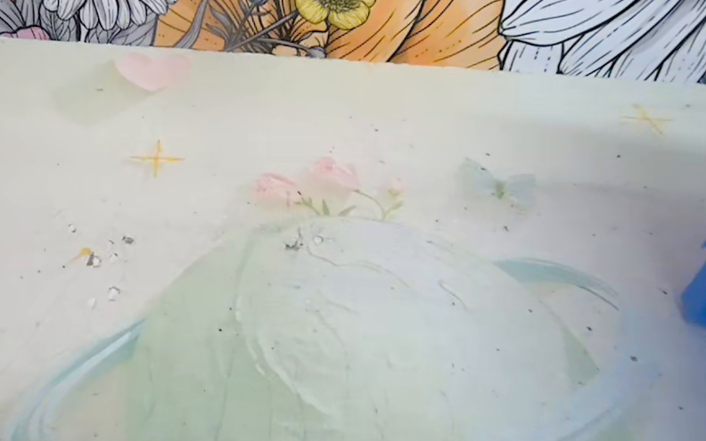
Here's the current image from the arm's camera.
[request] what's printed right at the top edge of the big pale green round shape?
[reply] pink flowers with green leaves
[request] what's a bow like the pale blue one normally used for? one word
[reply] Decoration
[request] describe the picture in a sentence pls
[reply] A pale surface printed with a light green ringed planet, pink flowers, a bow, a heart and yellow sparkles, scattered with small dark and light specks, with a bold flower pattern along the top and something blue at the right edge.
[request] does the camera sit more than 20 centimetres from pixel (21, 240)
[reply] yes
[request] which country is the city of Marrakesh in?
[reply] Morocco
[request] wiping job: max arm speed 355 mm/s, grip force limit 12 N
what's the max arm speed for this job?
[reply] The max arm speed is 355 mm/s.
